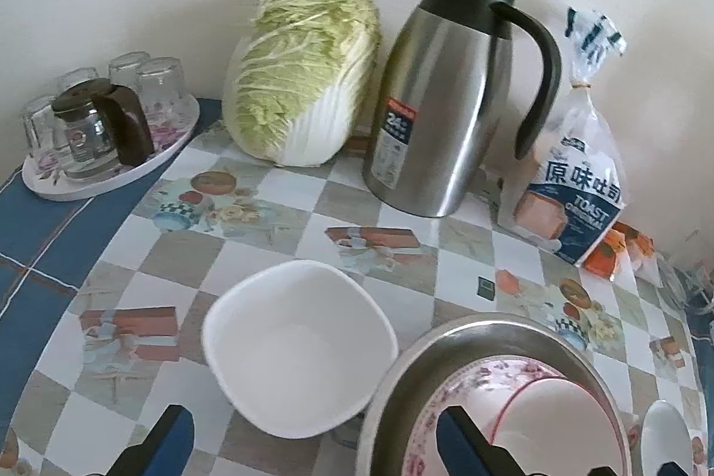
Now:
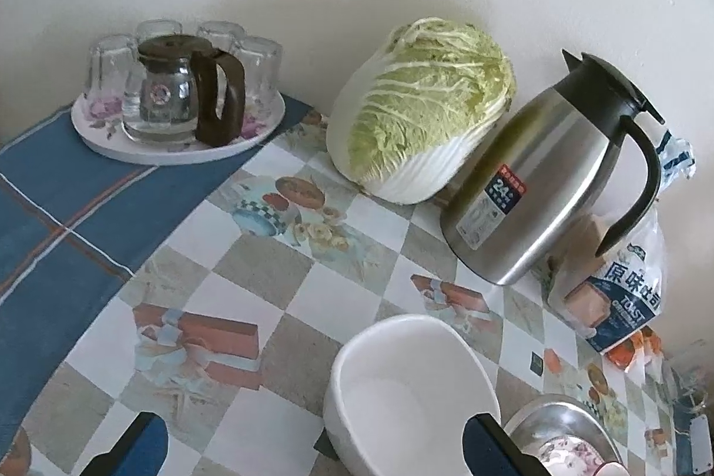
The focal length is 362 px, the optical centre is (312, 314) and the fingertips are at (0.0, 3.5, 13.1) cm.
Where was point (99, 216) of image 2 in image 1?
[51, 251]
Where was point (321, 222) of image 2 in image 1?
[232, 204]
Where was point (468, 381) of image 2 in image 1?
[358, 313]
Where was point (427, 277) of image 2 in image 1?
[343, 226]
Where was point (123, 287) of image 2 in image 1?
[71, 302]
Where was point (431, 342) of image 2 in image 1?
[309, 285]
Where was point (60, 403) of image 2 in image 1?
[34, 402]
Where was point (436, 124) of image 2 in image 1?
[303, 83]
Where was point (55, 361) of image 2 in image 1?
[28, 370]
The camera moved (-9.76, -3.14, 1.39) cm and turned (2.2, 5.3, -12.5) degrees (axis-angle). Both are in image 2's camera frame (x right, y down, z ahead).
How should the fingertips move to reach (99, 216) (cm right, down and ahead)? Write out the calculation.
Same point in image 1: (51, 251)
Lens distortion: too large to triangulate
Depth by eye ≈ 26.9 cm
Right of the camera ≈ -18.8 cm
Down from the camera ≈ -8.6 cm
Offset = (right, down, depth) − fingertips = (-18.8, -8.6, 26.9) − (0.0, 3.5, 13.1) = (-18.8, -12.1, 13.8) cm
Between the fingers? no
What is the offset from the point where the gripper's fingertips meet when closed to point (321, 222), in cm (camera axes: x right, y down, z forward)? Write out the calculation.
Same point in image 1: (232, 204)
Lens distortion: small
Without the rotation = (232, 204) rotated by (-2.2, -5.3, 12.5) degrees = (222, 198)
Shift in x = 222 − 321 = -99 px
Pixels from centre = 222 − 312 = -90 px
Depth = (focal length × move right − pixels from centre × move ahead) / shift = (362 × (-9.76) − (-90) × 1.39) / (-99) = (-3533.12 − (-125.1)) / (-99) = -3408.02 / (-99) = 34.4 cm
Right of the camera ≈ 0.8 cm
Down from the camera ≈ -8.9 cm
Offset = (right, down, depth) − fingertips = (0.8, -8.9, 34.4) − (0.0, 3.5, 13.1) = (0.8, -12.4, 21.3) cm
Between the fingers? no
